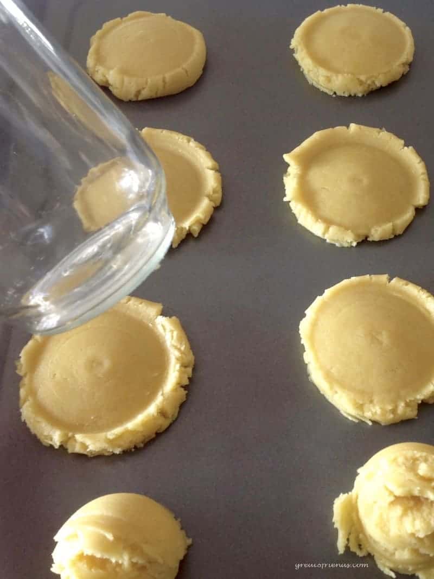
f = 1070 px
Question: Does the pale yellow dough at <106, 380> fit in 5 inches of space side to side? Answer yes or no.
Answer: Yes.

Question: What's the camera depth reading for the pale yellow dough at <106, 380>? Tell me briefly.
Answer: Roughly 16.8 inches.

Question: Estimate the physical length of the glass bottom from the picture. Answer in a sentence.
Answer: That's around 2.5 inches.

